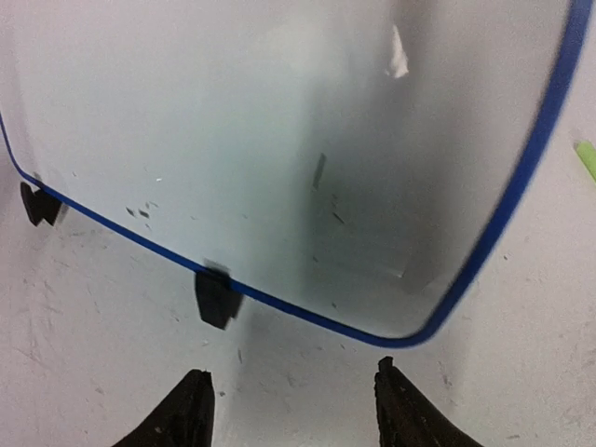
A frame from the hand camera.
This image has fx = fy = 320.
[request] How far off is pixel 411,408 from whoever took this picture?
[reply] 66 mm.
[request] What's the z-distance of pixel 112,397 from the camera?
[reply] 153 mm.
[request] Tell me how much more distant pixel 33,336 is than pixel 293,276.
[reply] 59 mm.
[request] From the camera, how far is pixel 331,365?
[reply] 143 mm.
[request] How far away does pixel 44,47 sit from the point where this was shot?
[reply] 103 mm.
